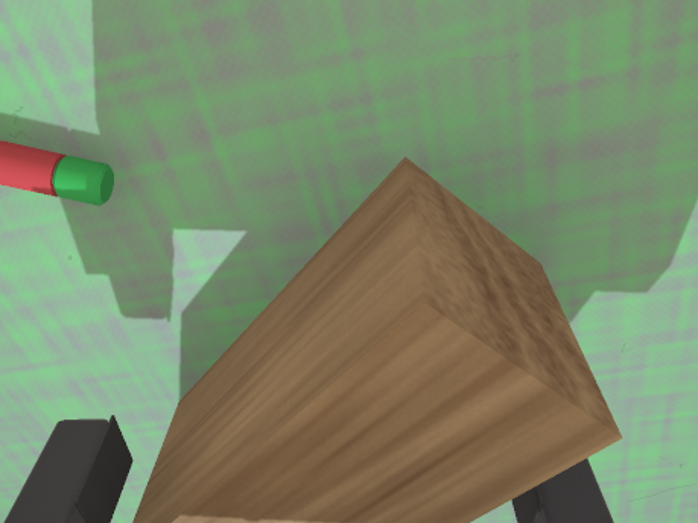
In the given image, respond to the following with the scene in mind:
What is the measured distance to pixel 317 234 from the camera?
13.6 centimetres

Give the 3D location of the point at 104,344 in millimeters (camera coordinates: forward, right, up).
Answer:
(161, -75, -25)

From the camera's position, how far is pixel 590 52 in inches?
4.29

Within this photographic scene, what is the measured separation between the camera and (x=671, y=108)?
4.53 inches

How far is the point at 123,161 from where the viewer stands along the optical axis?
0.126 metres

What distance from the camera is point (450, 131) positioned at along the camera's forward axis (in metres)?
0.119

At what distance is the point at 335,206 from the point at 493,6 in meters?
0.055

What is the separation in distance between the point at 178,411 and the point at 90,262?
0.183 feet

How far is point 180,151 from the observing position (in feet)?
0.408

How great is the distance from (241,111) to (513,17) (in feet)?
0.199

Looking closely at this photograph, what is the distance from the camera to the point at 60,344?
0.162 metres

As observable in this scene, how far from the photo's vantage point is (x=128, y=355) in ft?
0.536

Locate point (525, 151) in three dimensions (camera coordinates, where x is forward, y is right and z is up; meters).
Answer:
(0.121, 0.040, 0.025)
